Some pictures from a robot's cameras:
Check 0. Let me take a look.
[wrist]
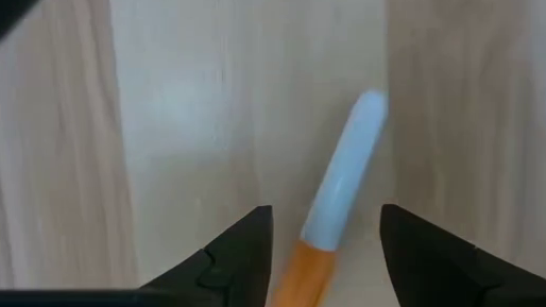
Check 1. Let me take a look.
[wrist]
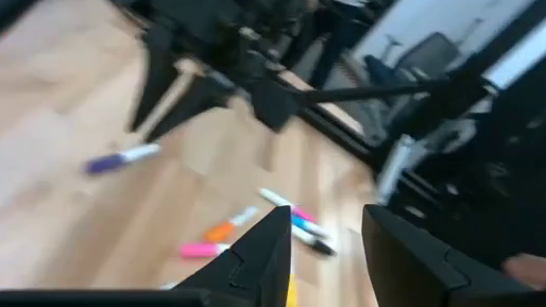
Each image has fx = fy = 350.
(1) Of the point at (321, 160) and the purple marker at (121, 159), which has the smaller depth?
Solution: The purple marker at (121, 159).
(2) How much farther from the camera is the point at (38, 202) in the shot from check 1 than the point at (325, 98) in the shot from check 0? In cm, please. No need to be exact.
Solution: 18 centimetres.
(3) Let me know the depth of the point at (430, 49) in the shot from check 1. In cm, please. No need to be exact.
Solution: 344 centimetres.
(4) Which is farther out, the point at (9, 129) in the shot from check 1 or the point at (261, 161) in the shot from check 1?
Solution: The point at (261, 161) in the shot from check 1.
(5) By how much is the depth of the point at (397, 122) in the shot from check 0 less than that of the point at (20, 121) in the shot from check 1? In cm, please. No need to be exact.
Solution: 22 centimetres.
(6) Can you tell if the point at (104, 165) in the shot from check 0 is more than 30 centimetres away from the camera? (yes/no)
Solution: No.
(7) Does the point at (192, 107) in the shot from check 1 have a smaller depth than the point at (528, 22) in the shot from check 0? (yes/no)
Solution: No.
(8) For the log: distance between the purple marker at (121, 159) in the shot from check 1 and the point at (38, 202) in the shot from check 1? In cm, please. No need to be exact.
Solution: 8 centimetres.
